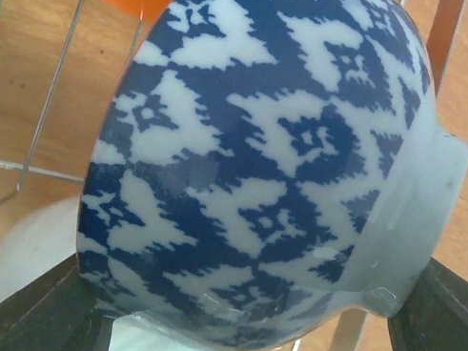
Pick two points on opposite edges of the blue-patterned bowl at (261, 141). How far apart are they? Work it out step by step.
True size: about 6.7 cm
Edge pixels: (118, 86), (439, 234)
Apparent size = sqrt((439 - 118)^2 + (234 - 86)^2) = 353 px
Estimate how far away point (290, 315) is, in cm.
5.8
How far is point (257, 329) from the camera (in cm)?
7.1
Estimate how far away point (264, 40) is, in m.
0.063
